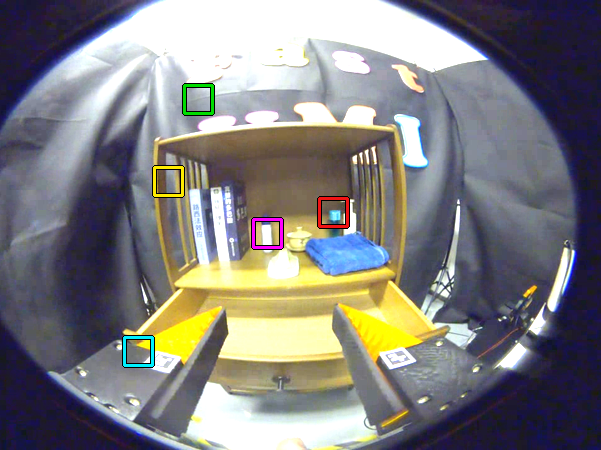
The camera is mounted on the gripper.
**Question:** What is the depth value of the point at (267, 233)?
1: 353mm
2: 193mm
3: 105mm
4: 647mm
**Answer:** 4: 647mm

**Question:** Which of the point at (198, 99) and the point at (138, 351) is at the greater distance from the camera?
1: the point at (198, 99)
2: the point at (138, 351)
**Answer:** 1: the point at (198, 99)

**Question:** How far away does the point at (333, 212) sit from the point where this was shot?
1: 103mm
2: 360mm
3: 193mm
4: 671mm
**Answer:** 4: 671mm

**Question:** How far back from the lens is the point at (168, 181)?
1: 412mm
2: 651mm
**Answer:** 2: 651mm

